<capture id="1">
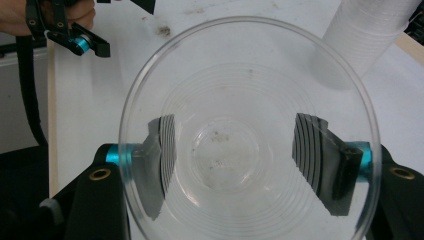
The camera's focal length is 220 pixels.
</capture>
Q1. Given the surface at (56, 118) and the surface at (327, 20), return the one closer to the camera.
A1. The surface at (56, 118).

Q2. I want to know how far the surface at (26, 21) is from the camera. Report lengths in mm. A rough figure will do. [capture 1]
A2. 220 mm.

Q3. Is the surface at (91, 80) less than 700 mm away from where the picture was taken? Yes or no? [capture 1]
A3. Yes.

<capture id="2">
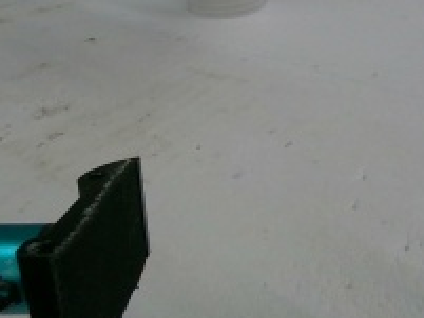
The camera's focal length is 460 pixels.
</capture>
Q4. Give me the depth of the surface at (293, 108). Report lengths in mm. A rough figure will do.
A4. 248 mm.

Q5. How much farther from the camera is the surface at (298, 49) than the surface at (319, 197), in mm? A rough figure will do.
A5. 124 mm.

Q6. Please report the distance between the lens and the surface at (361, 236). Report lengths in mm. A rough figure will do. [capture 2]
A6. 167 mm.

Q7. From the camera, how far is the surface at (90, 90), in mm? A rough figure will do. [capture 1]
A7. 289 mm.

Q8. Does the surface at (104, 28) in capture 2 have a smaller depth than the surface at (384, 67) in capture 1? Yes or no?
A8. No.

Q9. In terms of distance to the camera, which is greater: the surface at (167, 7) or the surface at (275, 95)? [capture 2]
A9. The surface at (167, 7).

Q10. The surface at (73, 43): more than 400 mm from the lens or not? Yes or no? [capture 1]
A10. No.

